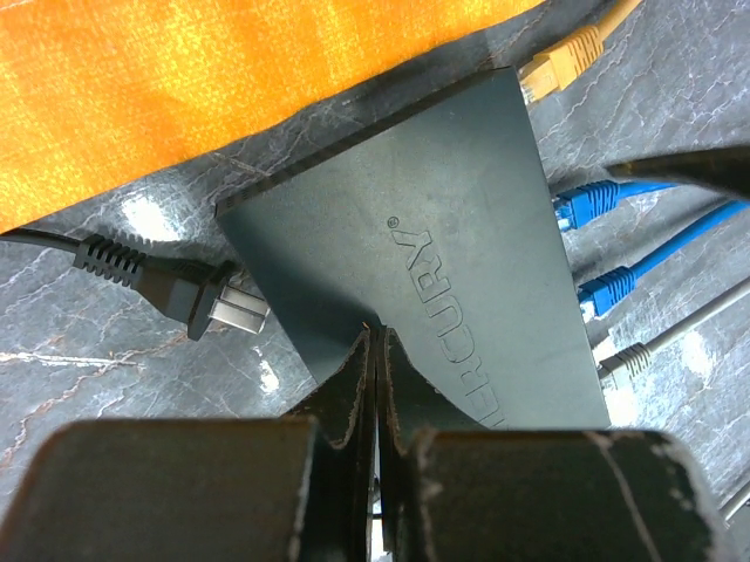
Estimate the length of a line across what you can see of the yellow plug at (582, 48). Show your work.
Actual size ≈ 1.2 cm
Opposite edges: (572, 33), (592, 63)
Size in the image = √((592 − 572)² + (63 − 33)²) = 36 px
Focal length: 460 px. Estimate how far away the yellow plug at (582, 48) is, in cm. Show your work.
Depth = focal length × actual size / size in the image = 460 × 1.2 / 36 = 15.3 cm
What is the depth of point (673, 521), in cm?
3.0
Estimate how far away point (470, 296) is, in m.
0.159
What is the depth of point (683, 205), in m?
0.208
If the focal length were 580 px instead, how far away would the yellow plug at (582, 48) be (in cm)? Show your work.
Depth = focal length × actual size / size in the image = 580 × 1.2 / 36 = 19.3 cm
